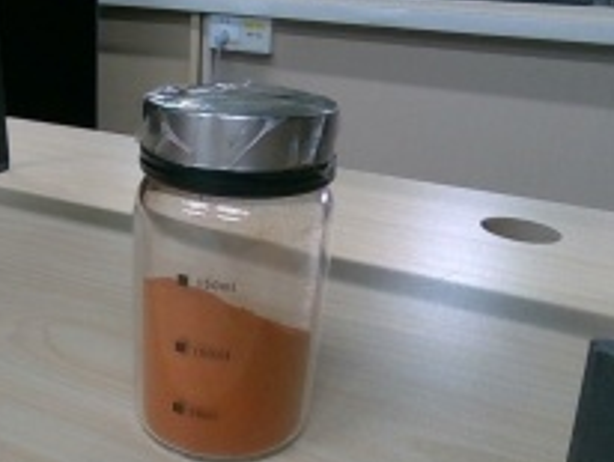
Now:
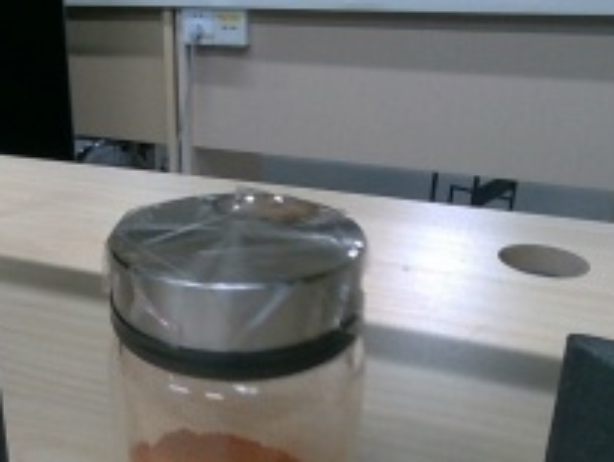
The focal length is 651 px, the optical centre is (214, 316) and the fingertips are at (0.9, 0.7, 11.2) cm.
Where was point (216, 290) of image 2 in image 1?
[221, 120]
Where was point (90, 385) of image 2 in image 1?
[108, 287]
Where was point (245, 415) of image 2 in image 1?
[238, 232]
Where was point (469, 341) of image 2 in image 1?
[443, 280]
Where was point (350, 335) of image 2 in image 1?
[322, 177]
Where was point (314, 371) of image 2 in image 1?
[293, 201]
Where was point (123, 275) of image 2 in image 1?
[153, 116]
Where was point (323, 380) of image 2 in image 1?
[300, 213]
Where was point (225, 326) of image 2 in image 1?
[226, 149]
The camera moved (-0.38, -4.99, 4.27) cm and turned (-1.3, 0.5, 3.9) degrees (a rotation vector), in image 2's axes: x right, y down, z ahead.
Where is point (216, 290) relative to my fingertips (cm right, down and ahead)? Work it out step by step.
Match in image 1: (221, 120)
Lens distortion: small
Without the rotation = (221, 120) rotated by (1.3, -0.5, -3.9) degrees = (201, 104)
Parallax in y = 104 − 290 = -186 px
Pixels from centre = 104 − 316 = -212 px
Depth = (focal length × move down − pixels from centre × move ahead) ÷ parallax = (651 × (-4.99) − (-212) × 4.27) ÷ (-186) = (-3248.49 − (-905.24)) ÷ (-186) = -2343.25 ÷ (-186) = 12.6 cm
Right of the camera = (x − centre x) × depth ÷ focal length = (216 − 214) × 12.6 ÷ 651 = 0.0 cm
Down from the camera = (y − centre y) × depth ÷ focal length = (290 − 316) × 12.6 ÷ 651 = -0.5 cm
From the fingertips = (right, down, depth) − fingertips = (0.0, -0.5, 12.6) − (0.9, 0.7, 11.2) = (-0.9, -1.2, 1.4) cm
Would closing now pinch that exact spot? no
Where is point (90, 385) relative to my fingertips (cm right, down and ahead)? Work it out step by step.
Match in image 1: (108, 287)
Lens distortion: small
Without the rotation = (108, 287) rotated by (1.3, -0.5, -3.9) degrees = (100, 280)
Parallax in y = 280 − 385 = -105 px
Pixels from centre = 280 − 316 = -36 px
Depth = (focal length × move down − pixels from centre × move ahead) ÷ parallax = (651 × (-4.99) − (-36) × 4.27) ÷ (-105) = (-3248.49 − (-153.72)) ÷ (-105) = -3094.77 ÷ (-105) = 29.5 cm
Right of the camera = (x − centre x) × depth ÷ focal length = (90 − 214) × 29.5 ÷ 651 = -5.6 cm
Down from the camera = (y − centre y) × depth ÷ focal length = (385 − 316) × 29.5 ÷ 651 = 3.1 cm
From the fingertips = (right, down, depth) − fingertips = (-5.6, 3.1, 29.5) − (0.9, 0.7, 11.2) = (-6.5, 2.4, 18.3) cm
Would closing now pinch that exact spot? no
